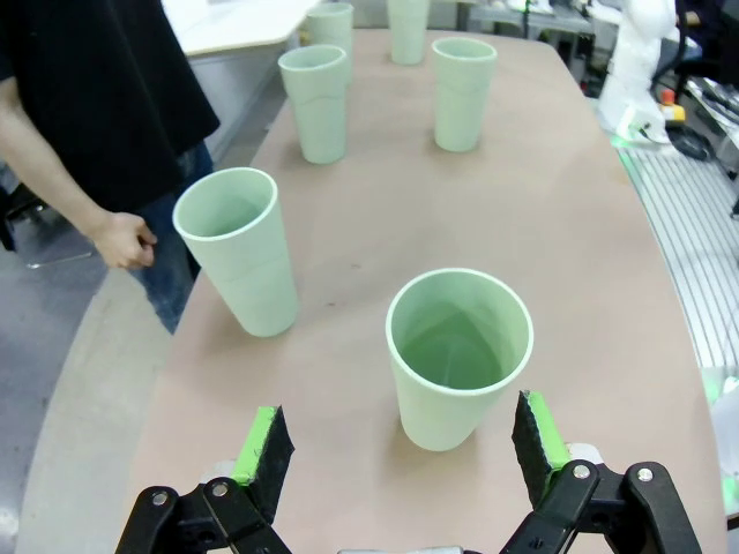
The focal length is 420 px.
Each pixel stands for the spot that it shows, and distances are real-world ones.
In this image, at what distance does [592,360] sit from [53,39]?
2.554 feet

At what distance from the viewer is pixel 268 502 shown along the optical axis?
0.336 ft

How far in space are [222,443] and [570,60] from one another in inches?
90.31

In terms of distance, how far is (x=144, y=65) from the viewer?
0.54 m

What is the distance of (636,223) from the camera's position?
0.51m

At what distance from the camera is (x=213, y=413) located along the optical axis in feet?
1.22

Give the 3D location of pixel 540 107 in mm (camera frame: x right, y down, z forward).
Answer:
(321, -335, 700)

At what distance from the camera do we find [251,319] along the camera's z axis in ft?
1.29

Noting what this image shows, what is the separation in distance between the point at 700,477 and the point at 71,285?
2.32 meters

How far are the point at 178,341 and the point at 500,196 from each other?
44.4cm

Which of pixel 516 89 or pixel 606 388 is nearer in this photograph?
pixel 606 388

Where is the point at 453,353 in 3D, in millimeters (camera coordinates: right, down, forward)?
(62, 52, 312)

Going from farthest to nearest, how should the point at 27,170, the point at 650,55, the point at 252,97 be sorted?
the point at 252,97 → the point at 650,55 → the point at 27,170

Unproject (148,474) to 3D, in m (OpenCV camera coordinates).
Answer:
(-0.212, 0.181, 0.331)

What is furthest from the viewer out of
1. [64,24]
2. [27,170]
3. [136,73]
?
[136,73]

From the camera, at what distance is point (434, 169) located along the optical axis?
584 millimetres

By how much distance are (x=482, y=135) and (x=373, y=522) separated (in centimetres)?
57.6

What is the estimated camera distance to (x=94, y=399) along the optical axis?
1350mm

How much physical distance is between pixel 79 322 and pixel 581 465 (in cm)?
203.5

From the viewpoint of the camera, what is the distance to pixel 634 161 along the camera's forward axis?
0.82 meters

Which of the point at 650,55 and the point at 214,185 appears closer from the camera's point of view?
the point at 214,185

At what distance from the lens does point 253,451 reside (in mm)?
107
